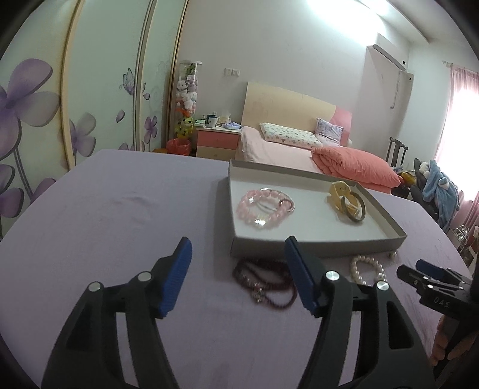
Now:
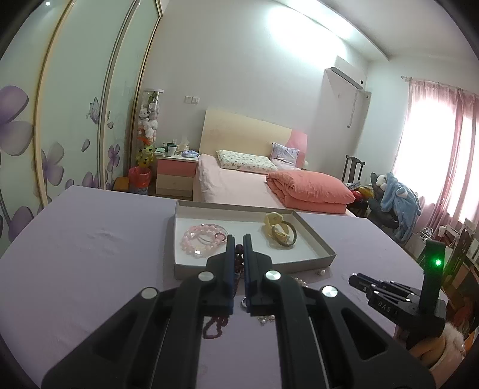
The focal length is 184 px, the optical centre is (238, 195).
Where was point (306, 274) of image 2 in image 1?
[378, 256]
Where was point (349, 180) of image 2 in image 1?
[392, 164]
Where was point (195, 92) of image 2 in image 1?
[236, 64]
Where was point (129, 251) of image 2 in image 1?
[168, 218]
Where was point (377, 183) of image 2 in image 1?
[420, 170]
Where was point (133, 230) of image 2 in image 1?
[173, 193]
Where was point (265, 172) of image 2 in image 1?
[310, 148]
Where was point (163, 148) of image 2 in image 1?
[203, 120]
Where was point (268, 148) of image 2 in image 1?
[312, 124]
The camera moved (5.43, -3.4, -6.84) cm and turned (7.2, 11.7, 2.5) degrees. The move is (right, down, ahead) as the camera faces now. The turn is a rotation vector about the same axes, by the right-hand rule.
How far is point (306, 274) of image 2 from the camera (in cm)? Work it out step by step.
Match in image 1: (378, 256)
Lens distortion: too large to triangulate
Estimated depth ~ 32.2 cm
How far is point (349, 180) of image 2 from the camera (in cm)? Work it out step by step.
Match in image 1: (392, 164)
Lens distortion: too large to triangulate
Estimated depth ~ 249.8 cm
